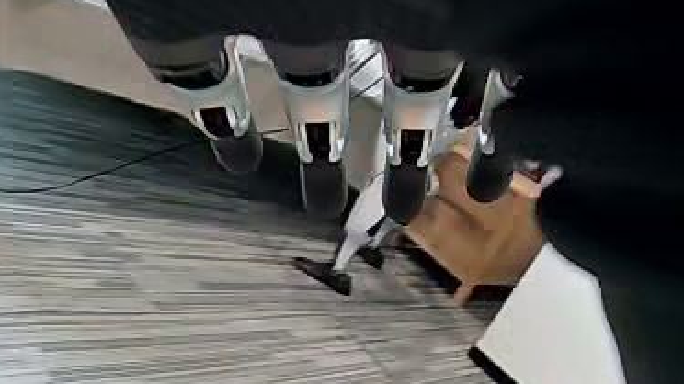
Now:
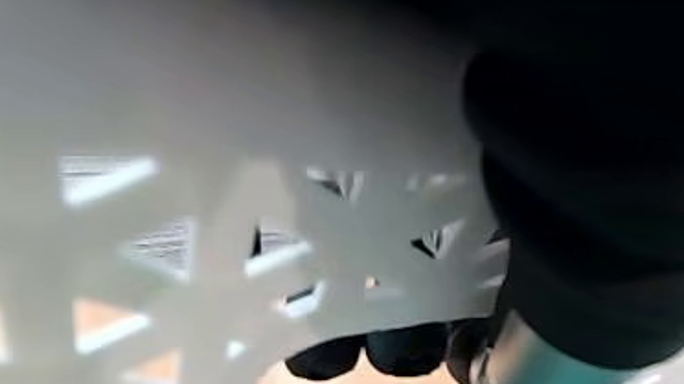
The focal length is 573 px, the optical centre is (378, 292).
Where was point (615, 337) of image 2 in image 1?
on the gripper
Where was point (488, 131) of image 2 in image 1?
moved
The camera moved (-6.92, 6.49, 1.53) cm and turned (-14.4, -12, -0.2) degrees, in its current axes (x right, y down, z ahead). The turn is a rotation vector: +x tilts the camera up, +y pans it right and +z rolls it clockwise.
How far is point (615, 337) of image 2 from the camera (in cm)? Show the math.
Match in image 1: it moves with the camera, so can't triangulate
Depth ≈ 8.7 cm
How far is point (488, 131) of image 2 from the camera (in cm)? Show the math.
Match in image 1: it moved, so can't triangulate
Depth ≈ 7.1 cm
